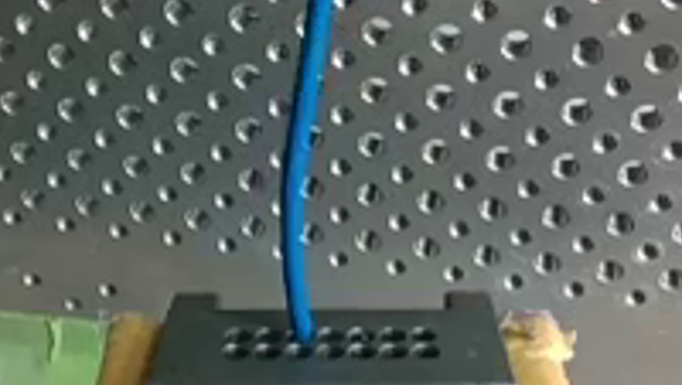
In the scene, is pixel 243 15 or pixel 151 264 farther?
pixel 151 264

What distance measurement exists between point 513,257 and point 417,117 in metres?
0.062

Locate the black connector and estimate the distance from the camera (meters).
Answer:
[329, 369], 0.112 meters

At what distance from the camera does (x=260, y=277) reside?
0.368m

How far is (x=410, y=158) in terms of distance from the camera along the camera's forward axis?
0.325m

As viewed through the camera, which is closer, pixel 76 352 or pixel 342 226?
pixel 342 226

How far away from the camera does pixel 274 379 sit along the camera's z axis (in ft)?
0.364

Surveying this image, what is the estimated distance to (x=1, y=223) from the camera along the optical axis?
1.221 ft

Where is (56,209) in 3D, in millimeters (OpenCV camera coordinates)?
(-101, 6, 364)

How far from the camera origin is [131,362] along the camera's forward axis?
0.393ft

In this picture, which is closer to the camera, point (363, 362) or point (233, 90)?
point (363, 362)

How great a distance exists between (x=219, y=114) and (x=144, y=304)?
0.096 meters

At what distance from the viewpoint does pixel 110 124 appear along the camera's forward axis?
1.105 ft

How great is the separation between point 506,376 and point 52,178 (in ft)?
0.903

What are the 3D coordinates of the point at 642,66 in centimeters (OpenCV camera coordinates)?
(8.6, -3.6, 29.4)

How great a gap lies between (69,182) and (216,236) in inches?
2.13

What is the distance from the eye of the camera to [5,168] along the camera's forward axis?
36.1 cm

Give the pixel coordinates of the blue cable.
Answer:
[318, 73]

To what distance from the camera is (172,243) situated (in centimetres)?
36.6
